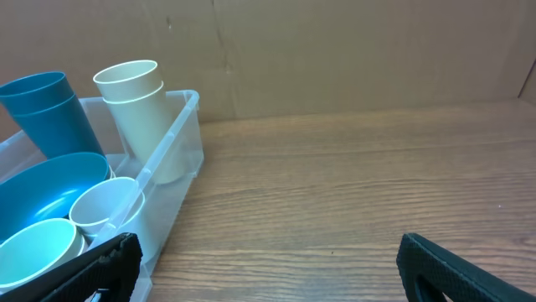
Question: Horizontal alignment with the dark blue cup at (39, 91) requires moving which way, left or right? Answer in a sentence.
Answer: The dark blue cup at (39, 91) is positioned to the gripper's left.

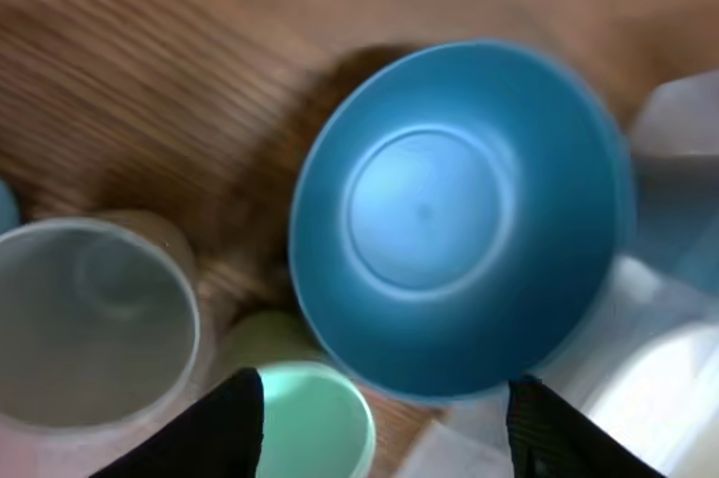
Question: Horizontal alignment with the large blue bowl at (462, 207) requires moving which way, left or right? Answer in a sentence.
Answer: The large blue bowl at (462, 207) is positioned to the gripper's right.

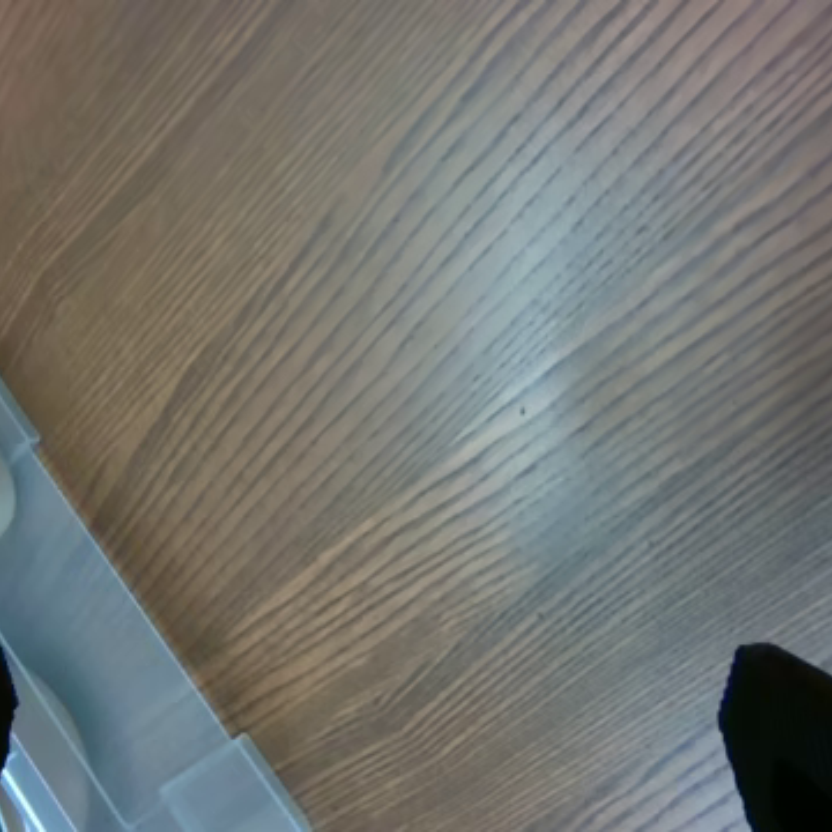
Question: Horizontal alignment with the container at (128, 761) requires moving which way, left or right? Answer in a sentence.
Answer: The container at (128, 761) is positioned to the gripper's left.

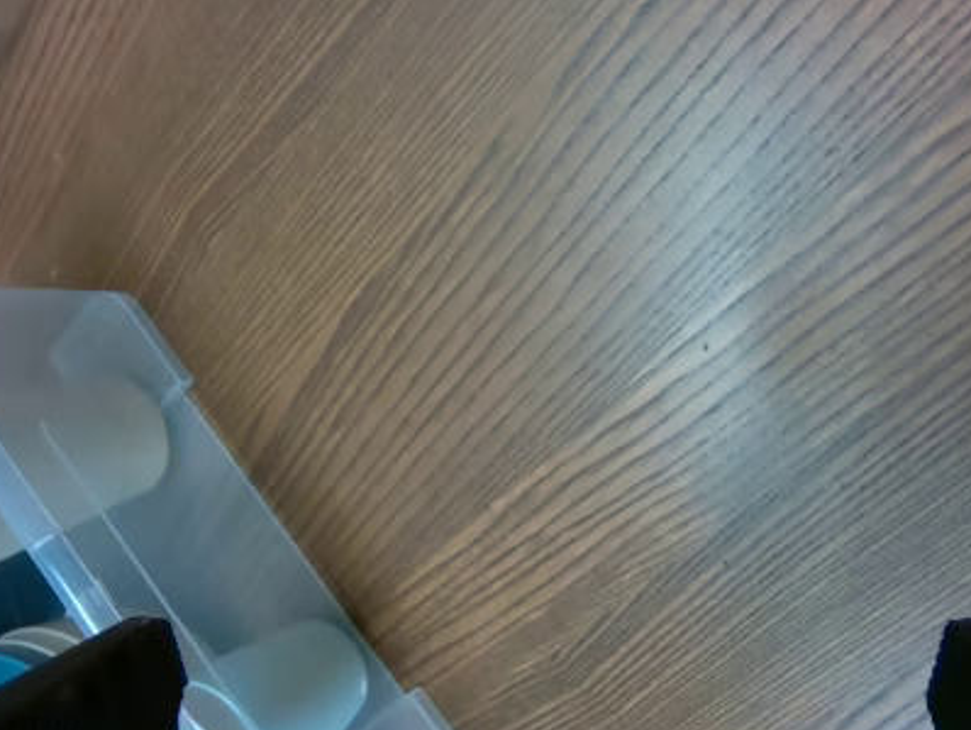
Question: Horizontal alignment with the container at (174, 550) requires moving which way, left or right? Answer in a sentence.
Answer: The container at (174, 550) is positioned to the gripper's left.

